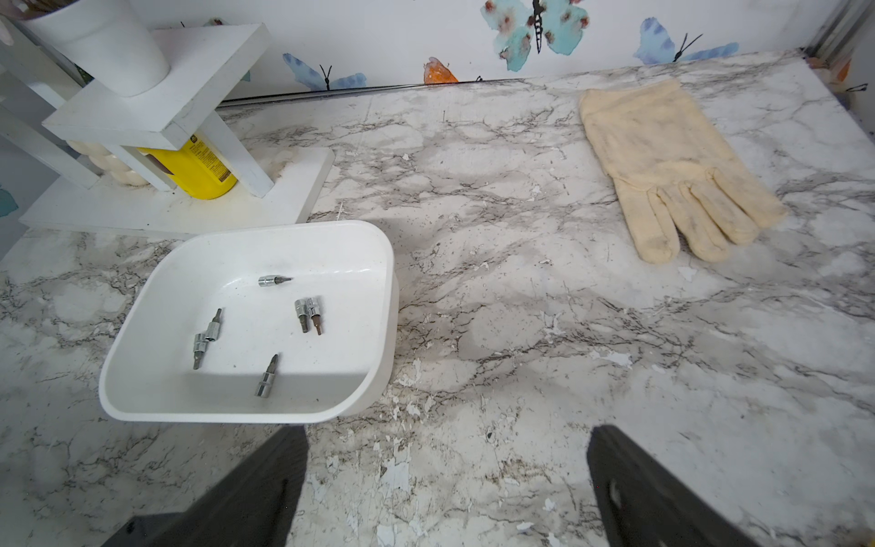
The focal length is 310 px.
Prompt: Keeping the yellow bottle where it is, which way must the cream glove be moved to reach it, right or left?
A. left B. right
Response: A. left

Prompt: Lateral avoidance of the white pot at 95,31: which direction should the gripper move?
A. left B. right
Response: B. right

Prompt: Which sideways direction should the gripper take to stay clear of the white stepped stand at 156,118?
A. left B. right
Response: B. right

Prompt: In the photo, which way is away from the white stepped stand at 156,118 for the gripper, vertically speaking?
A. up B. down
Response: B. down

